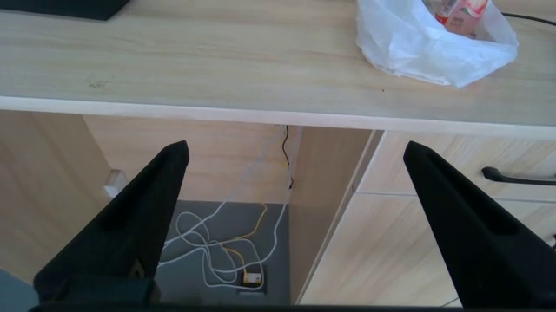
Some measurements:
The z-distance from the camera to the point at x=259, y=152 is 104.3 cm.
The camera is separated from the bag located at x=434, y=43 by 31.8 cm.
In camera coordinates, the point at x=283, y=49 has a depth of 41.6 cm.
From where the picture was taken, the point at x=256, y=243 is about 119.2 cm away.
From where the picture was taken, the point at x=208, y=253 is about 116.0 cm away.
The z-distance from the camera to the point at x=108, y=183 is 106.6 cm.
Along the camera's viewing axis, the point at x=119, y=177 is 109.1 cm out.
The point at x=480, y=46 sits 32.5 cm from the camera.
